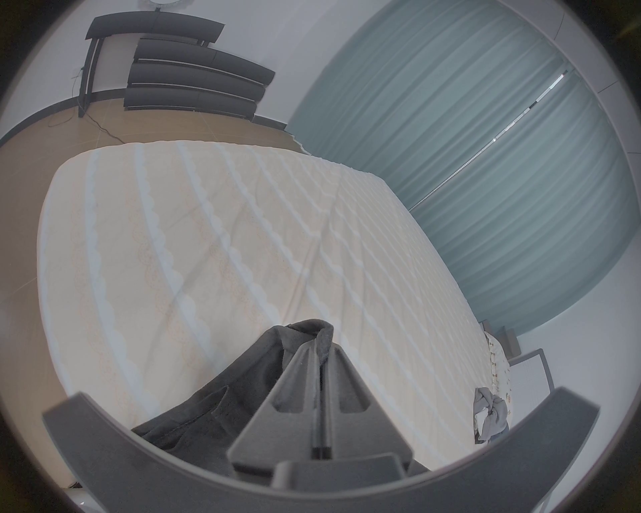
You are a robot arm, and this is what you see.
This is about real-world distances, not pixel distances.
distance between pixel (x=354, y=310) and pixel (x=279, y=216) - 20.5 cm.
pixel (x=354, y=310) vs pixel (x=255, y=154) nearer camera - Pixel (x=354, y=310).
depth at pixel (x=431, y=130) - 103.2 cm.
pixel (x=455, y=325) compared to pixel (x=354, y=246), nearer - Pixel (x=354, y=246).
